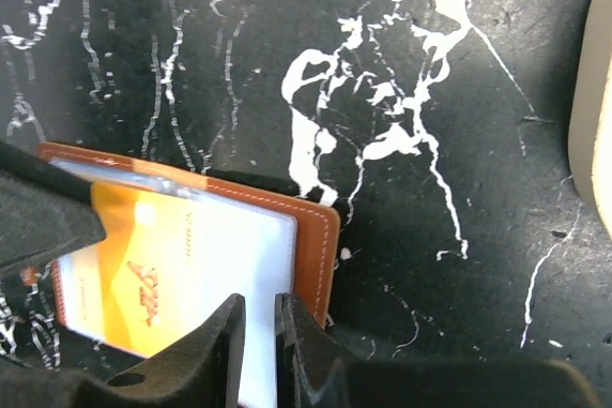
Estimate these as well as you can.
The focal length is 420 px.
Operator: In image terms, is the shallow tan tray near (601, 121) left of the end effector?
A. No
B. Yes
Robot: A
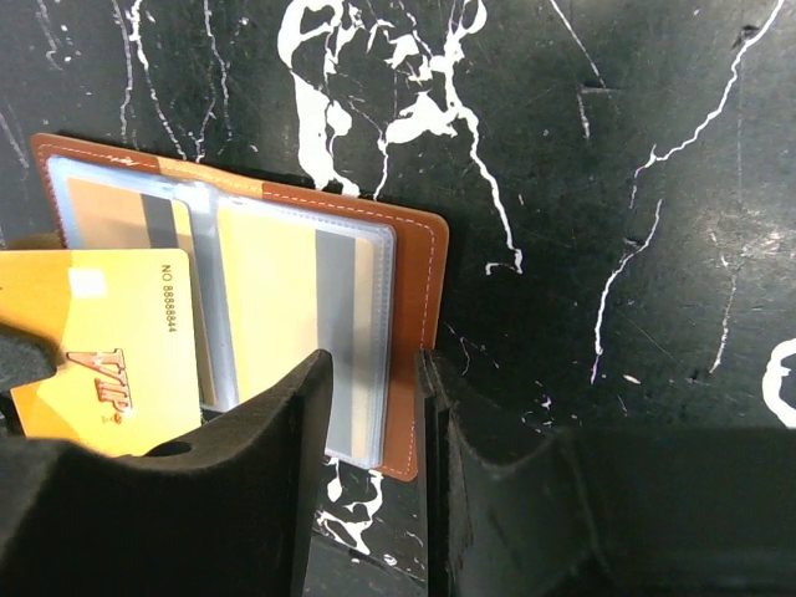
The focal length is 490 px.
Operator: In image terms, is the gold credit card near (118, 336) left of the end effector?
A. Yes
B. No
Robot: A
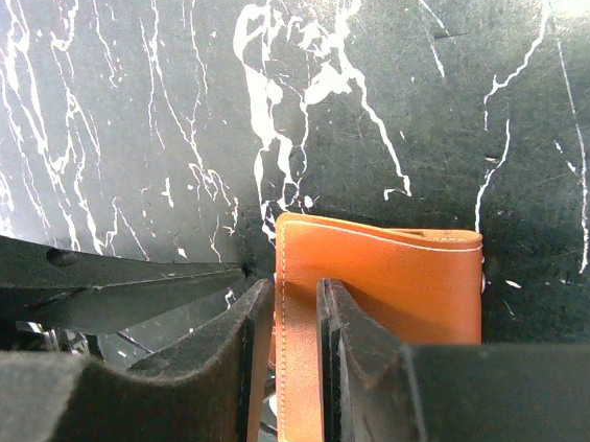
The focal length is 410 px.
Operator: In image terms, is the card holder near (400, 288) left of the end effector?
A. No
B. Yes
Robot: A
